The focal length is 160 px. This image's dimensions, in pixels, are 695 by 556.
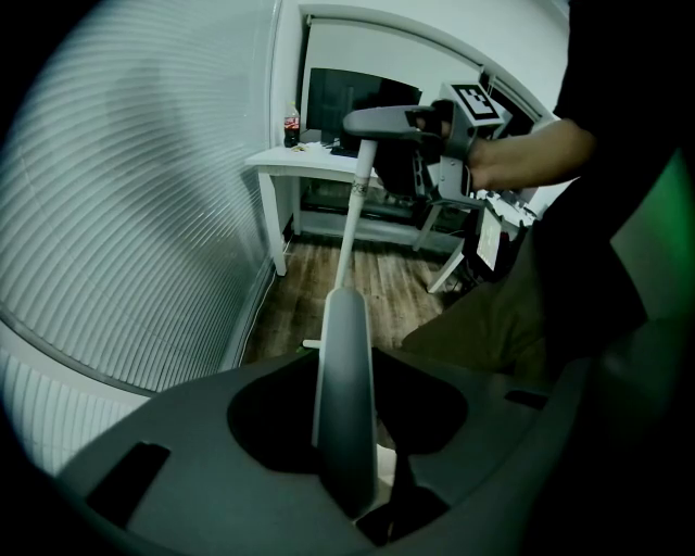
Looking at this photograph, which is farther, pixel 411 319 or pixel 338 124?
pixel 411 319

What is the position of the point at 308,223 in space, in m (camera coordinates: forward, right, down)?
(1.420, -0.321, -0.464)

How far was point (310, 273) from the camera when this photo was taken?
1147 millimetres

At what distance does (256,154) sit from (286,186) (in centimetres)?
52.3

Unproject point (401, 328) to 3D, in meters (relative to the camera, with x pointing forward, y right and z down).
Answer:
(0.978, 0.361, 0.345)

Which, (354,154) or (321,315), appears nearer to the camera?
(354,154)

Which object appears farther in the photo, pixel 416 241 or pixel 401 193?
pixel 416 241

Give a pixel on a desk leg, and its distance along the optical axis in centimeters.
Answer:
(272, 216), 76.9 centimeters

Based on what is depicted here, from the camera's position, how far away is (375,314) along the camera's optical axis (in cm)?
101.8

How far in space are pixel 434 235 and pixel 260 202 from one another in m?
1.607

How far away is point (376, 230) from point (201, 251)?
135.0 centimetres

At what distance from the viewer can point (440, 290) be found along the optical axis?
1248 millimetres

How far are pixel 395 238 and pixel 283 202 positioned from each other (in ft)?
3.464

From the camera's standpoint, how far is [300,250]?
4.213 ft

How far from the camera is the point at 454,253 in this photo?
101.9cm

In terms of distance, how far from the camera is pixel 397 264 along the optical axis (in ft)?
4.483

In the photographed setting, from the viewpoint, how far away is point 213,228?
50.2 centimetres

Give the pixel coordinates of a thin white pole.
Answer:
(353, 216)

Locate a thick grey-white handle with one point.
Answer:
[345,402]

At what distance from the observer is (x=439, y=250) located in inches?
63.77
